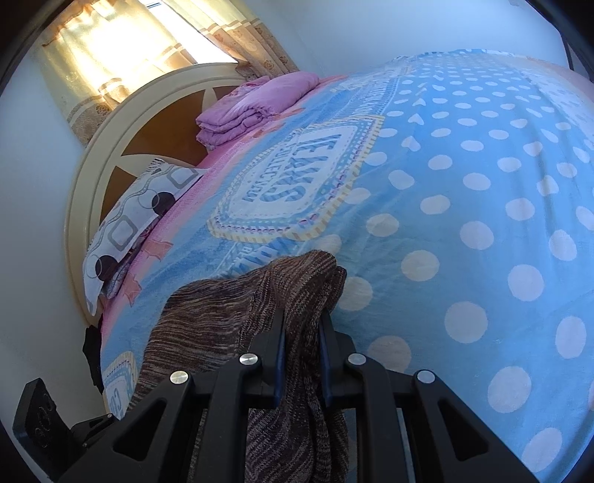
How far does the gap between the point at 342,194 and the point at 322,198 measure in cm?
2.6

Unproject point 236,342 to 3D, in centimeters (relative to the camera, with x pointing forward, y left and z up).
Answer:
(16.0, 4.8, -6.5)

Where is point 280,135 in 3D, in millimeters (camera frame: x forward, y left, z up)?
(516, 48, 305)

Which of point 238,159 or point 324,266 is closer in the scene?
point 324,266

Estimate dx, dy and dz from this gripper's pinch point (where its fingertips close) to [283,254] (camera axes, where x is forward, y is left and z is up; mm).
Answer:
(101, 17, 38)

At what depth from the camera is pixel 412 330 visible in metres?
0.128

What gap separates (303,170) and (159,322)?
0.282 m

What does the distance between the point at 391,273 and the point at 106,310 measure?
2.353 feet

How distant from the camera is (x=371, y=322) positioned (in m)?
0.146

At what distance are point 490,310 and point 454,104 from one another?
0.358m

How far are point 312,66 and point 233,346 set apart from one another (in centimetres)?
228.5

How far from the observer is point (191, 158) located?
95.1 cm

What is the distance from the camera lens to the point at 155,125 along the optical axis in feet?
2.531

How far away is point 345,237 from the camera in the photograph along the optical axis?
0.666 feet

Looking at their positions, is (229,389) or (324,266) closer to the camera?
(229,389)

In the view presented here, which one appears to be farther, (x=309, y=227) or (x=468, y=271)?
(x=309, y=227)

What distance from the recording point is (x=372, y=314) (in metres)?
0.149

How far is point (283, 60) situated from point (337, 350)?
72.15 inches

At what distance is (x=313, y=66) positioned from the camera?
1557 mm

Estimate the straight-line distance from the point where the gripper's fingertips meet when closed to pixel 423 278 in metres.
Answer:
0.091

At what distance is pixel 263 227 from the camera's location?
28.6cm

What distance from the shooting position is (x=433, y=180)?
193 mm

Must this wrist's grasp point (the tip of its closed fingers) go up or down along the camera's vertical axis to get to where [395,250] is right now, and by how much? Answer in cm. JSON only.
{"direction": "up", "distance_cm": 4.1}

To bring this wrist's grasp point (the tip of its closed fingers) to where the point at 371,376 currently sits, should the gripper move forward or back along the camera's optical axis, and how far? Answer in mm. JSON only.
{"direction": "back", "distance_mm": 63}

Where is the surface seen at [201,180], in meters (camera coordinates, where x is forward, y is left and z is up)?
(0.625, 0.300, 0.233)

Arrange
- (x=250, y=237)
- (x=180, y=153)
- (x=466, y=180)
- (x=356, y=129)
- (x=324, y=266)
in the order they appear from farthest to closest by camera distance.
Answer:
(x=180, y=153), (x=356, y=129), (x=250, y=237), (x=466, y=180), (x=324, y=266)

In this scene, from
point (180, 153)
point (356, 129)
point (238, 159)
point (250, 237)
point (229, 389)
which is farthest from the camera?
point (180, 153)
